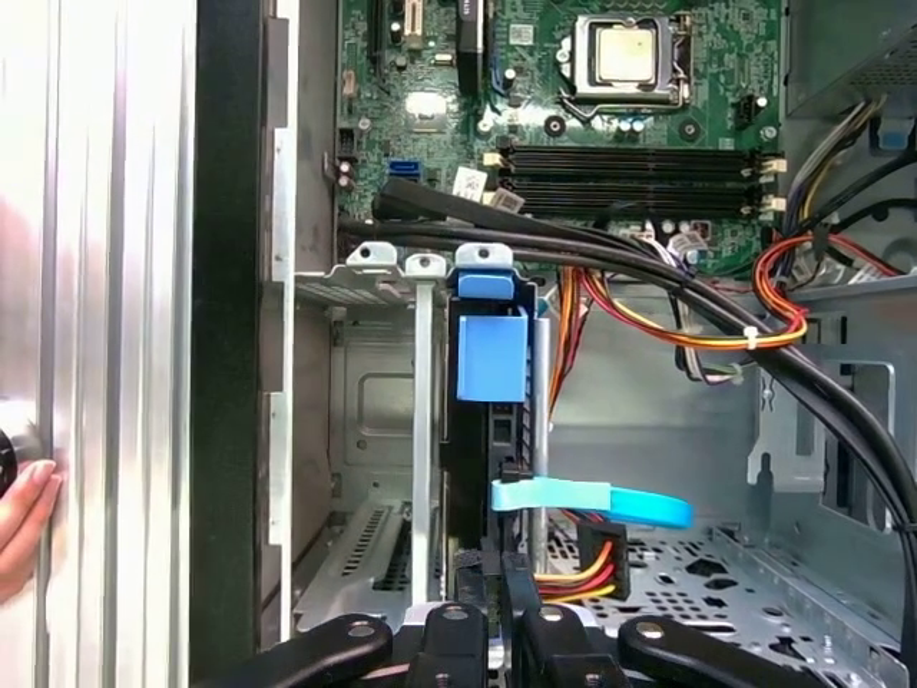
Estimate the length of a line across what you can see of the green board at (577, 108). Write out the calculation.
Actual span ≈ 24.6 cm
Opposite edges: (340, 108), (778, 108)
Span in the image = 778 - 340 = 438 px
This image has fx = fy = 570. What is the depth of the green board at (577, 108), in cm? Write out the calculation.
Depth = focal length · actual span / span in the image = 570 · 24.6 / 438 = 32.0 cm
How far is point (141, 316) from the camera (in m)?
0.329
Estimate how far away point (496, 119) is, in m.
0.314
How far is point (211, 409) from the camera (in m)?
0.156
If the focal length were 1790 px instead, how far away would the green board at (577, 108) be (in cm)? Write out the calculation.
Depth = focal length · actual span / span in the image = 1790 · 24.6 / 438 = 100.5 cm
